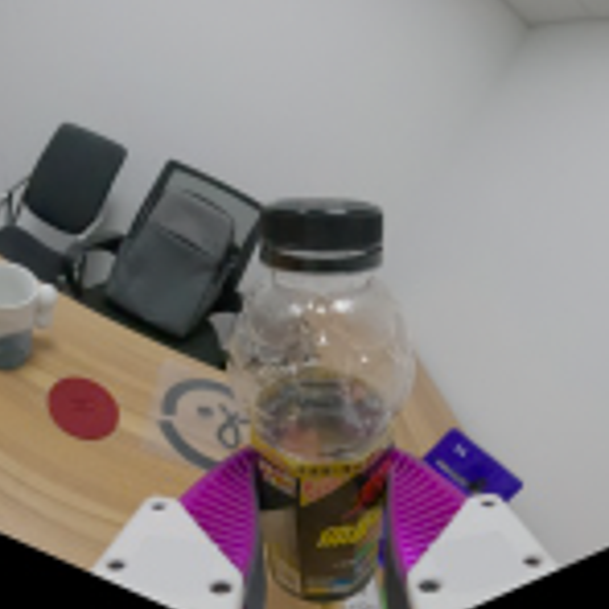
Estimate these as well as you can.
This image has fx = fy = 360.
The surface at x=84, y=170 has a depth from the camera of 1101 millimeters.
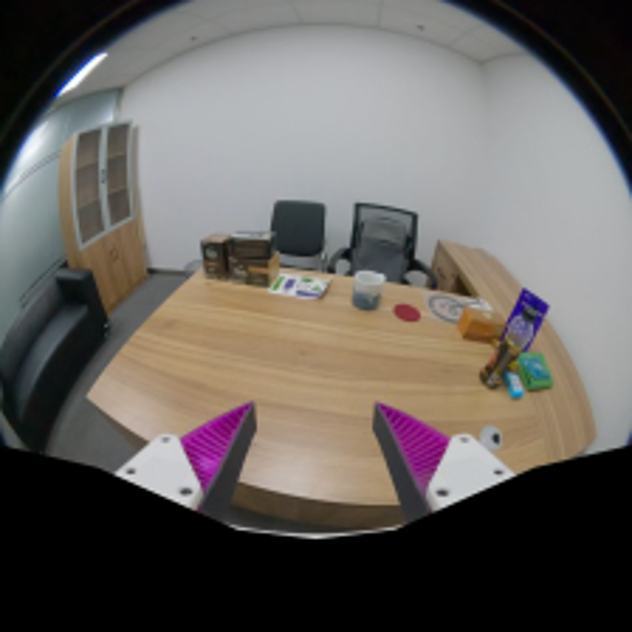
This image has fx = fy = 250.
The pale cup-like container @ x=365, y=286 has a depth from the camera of 688 millimeters.
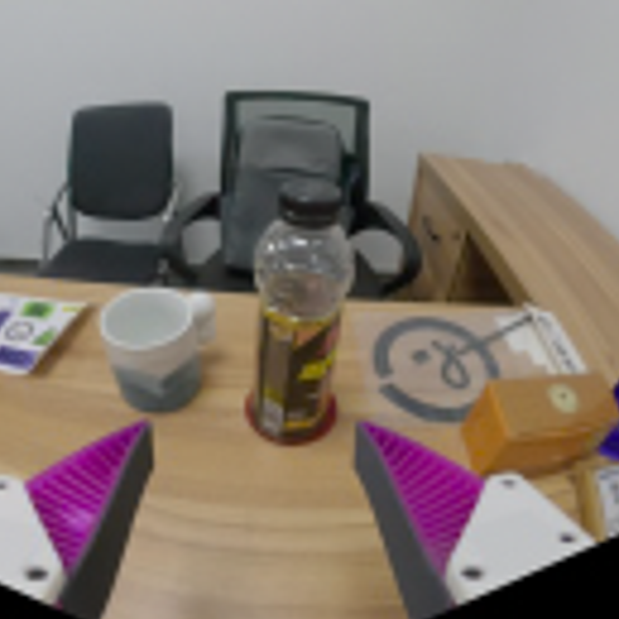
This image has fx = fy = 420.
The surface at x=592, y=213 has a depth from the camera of 992 millimeters.
